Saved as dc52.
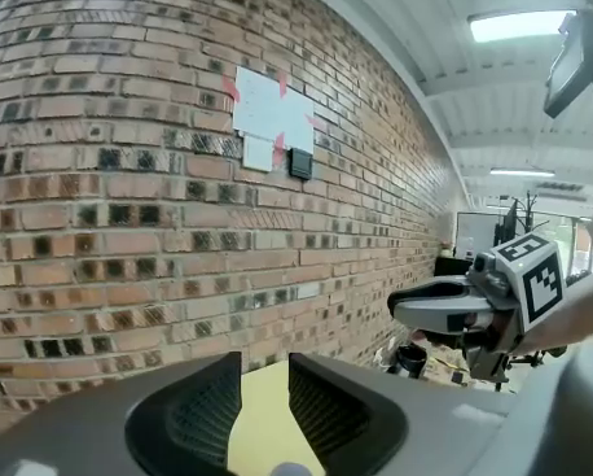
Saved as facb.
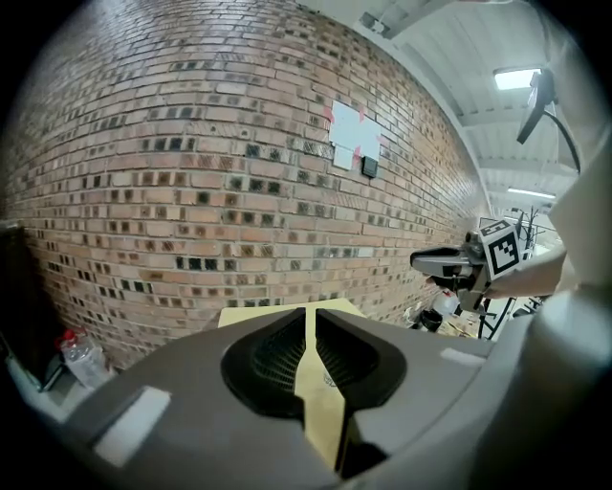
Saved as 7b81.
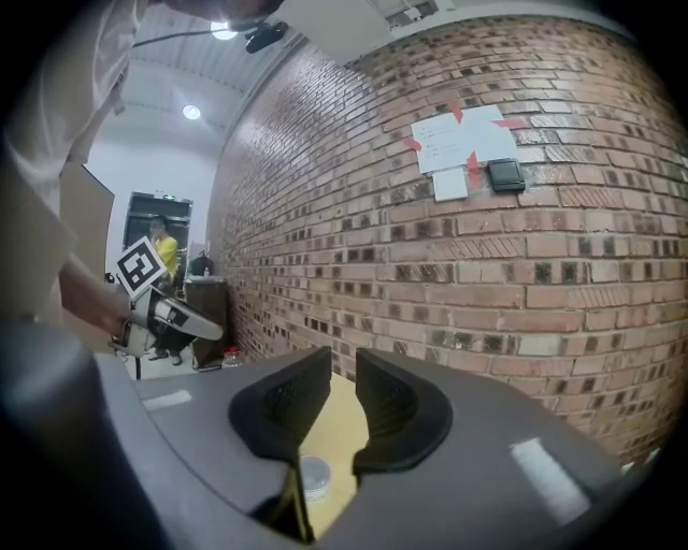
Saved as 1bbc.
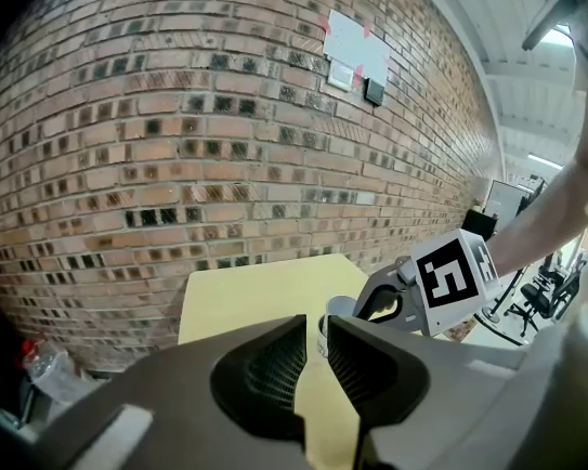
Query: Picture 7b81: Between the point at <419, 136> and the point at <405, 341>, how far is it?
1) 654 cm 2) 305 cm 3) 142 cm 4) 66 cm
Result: 4) 66 cm
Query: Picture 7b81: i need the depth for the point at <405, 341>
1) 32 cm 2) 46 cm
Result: 2) 46 cm
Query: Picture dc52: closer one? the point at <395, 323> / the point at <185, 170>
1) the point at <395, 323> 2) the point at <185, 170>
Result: 2) the point at <185, 170>
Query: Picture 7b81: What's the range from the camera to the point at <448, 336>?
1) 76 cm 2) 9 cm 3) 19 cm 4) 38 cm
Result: 4) 38 cm
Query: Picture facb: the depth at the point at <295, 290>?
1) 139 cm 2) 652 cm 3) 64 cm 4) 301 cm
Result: 3) 64 cm
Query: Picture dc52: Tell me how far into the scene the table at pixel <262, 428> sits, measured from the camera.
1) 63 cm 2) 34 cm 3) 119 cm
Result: 2) 34 cm
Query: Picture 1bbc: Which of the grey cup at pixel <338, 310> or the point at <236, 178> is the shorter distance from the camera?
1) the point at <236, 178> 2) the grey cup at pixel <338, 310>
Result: 2) the grey cup at pixel <338, 310>
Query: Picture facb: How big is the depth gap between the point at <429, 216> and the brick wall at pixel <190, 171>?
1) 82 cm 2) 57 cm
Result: 2) 57 cm
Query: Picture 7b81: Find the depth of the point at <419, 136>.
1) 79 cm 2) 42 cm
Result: 2) 42 cm
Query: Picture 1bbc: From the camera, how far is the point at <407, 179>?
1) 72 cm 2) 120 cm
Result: 1) 72 cm
